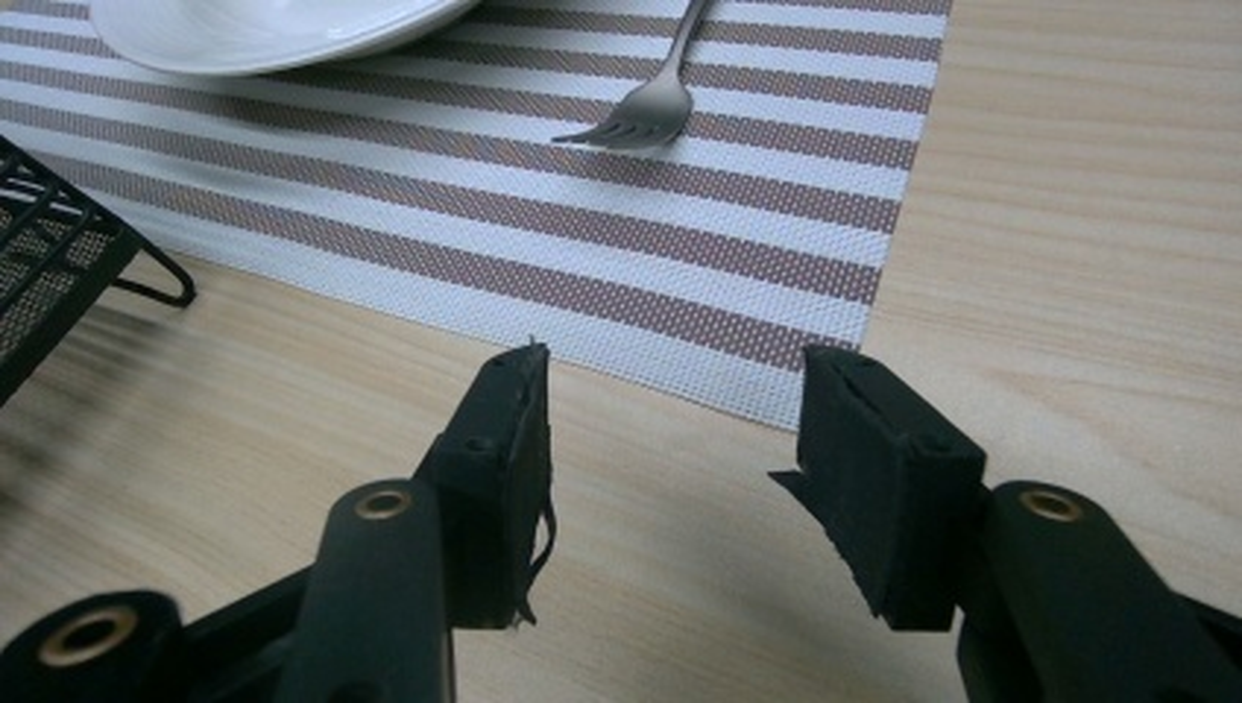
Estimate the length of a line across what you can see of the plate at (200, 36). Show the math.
Real span ≈ 11.1 cm
Edge pixels: (101, 38), (420, 38)
Apparent span = 420 - 101 = 319 px
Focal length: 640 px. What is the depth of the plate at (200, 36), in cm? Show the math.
Depth = focal length * real span / apparent span = 640 * 11.1 / 319 = 22.3 cm
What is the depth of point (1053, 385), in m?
0.136
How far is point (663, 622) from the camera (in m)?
0.127
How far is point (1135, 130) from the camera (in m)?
0.165
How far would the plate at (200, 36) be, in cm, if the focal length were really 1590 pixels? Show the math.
Depth = focal length * real span / apparent span = 1590 * 11.1 / 319 = 55.3 cm
